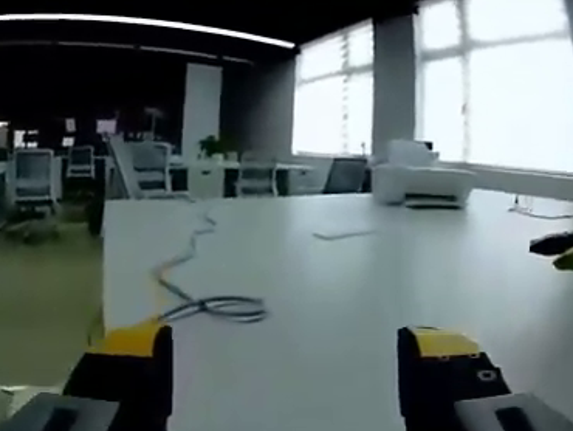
[request] camera to the table at pixel (381, 303) longer than camera to the spot at pixel (188, 68)?
(1) Yes (2) No
[reply] 2
[request] Is the spot at pixel (358, 22) set back farther from the camera than the white printer at pixel (423, 183)?
(1) No (2) Yes
[reply] 2
[request] The spot at pixel (449, 289) closer than the spot at pixel (352, 239)?
(1) No (2) Yes
[reply] 2
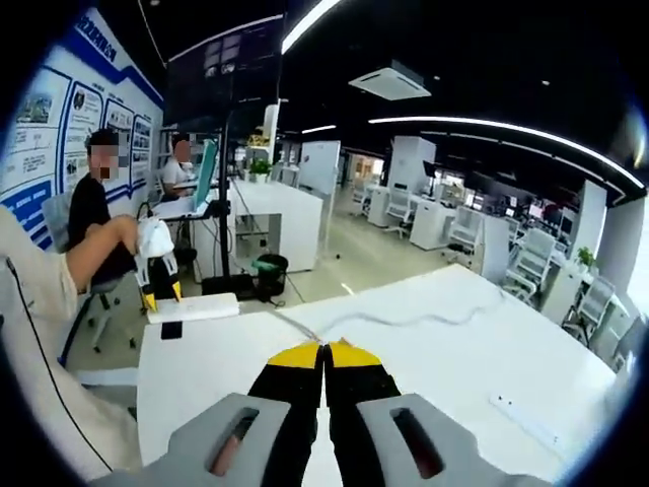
[request] camera to the spot at pixel (507, 253) longer than camera to the spot at pixel (308, 361)?
(1) Yes (2) No
[reply] 1
[request] Is the bracket at pixel (171, 330) set back farther from the camera than the power strip at pixel (195, 307)?
(1) Yes (2) No
[reply] 2
[request] The spot at pixel (247, 230) closer than the spot at pixel (474, 134)?
(1) No (2) Yes
[reply] 2
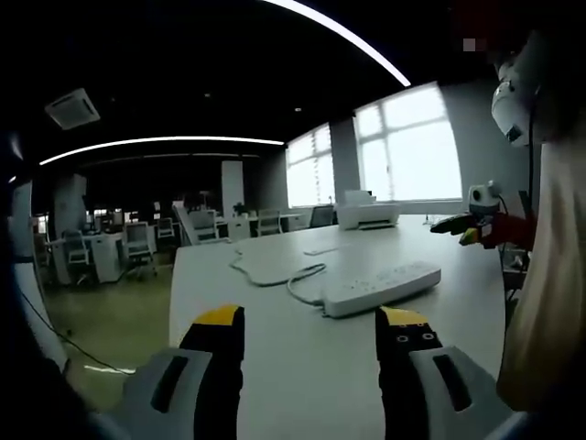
[request] camera to the printer at pixel (368, 217) longer than camera to the white table at pixel (303, 367)?
(1) Yes (2) No
[reply] 1
[request] Is the spot at pixel (306, 351) set back farther from the camera than the white power strip at pixel (382, 288)?
(1) Yes (2) No
[reply] 2
[request] The spot at pixel (340, 322) closer than the spot at pixel (187, 296)?
(1) Yes (2) No
[reply] 1
